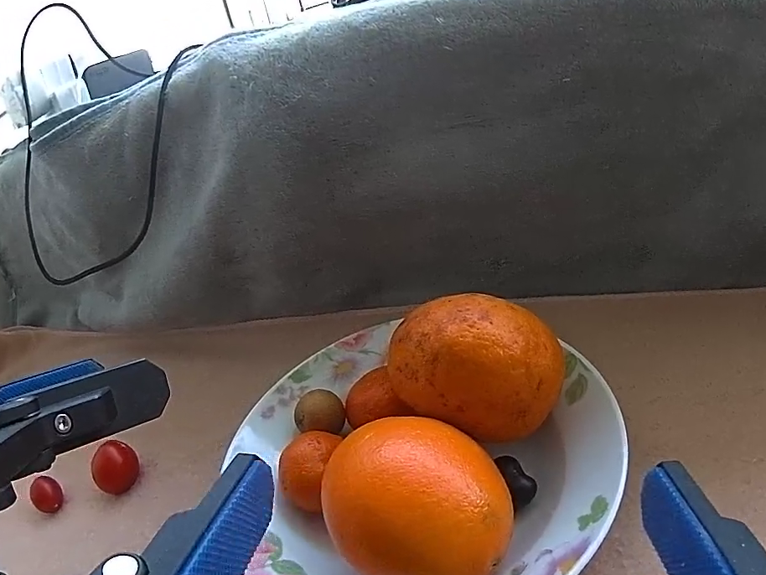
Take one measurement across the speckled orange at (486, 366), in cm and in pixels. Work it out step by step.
Actual size ≈ 6.9 cm
Edges: (396, 328), (558, 397)
Apparent size = √((558 - 396)² + (397 - 328)²) = 176 px
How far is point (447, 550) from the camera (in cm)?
15.1
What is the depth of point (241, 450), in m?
0.229
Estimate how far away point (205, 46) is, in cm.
25.2
